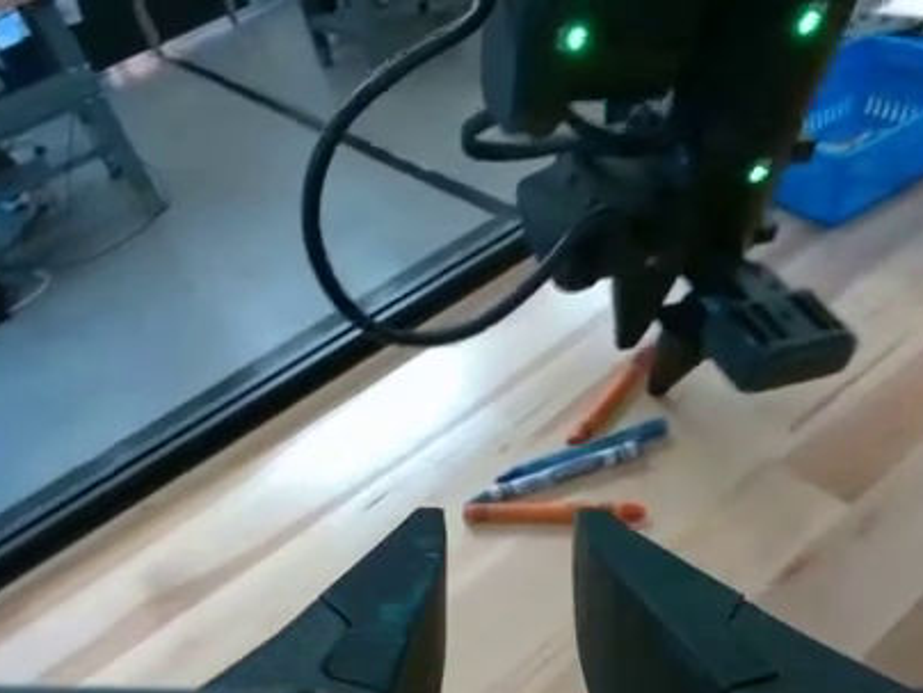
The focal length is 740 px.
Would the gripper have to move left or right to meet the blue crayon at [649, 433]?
Right

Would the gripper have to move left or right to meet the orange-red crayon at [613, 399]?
Right

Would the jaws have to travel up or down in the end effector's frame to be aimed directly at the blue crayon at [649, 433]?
Down

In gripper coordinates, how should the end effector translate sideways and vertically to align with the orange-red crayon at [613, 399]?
3.1 in to the right, 2.9 in down

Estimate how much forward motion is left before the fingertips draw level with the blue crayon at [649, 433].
10.1 in

